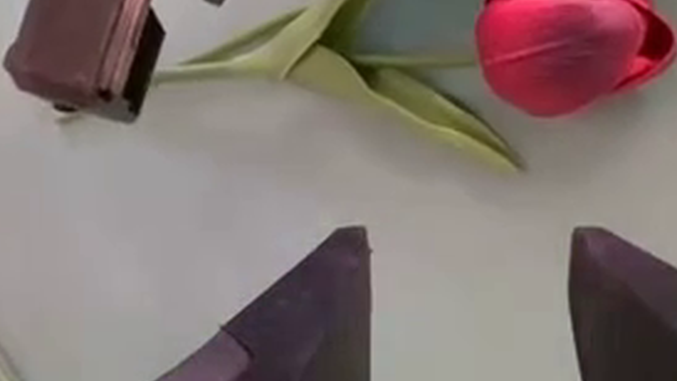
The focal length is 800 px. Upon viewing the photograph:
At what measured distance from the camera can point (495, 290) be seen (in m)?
0.219

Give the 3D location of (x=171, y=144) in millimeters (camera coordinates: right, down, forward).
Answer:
(-66, -19, 330)

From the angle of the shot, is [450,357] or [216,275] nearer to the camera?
[450,357]

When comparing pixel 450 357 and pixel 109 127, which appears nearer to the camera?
pixel 450 357

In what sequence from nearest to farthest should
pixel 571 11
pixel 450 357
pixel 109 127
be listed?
pixel 571 11, pixel 450 357, pixel 109 127

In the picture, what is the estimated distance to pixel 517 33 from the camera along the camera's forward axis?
175mm

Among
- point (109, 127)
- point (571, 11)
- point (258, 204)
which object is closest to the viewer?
point (571, 11)

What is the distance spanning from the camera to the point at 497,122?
0.214 m

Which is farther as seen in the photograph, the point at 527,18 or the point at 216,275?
the point at 216,275

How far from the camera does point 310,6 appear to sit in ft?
0.859

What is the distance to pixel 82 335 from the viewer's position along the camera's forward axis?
0.389m

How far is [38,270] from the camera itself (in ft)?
1.378

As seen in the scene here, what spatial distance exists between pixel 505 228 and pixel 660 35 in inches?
2.78

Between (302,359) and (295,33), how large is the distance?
0.646 feet

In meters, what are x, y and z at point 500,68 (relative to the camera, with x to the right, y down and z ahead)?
(0.038, -0.028, 0.181)

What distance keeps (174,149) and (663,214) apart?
8.03 inches

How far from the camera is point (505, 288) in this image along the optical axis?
216 millimetres

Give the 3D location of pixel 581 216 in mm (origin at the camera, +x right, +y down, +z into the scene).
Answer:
(61, 6, 198)

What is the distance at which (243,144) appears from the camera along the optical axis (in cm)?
29.5

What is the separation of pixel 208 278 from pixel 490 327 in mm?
131

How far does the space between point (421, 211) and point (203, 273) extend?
11.3 centimetres

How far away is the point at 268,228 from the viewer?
0.944ft

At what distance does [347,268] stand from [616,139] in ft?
0.401
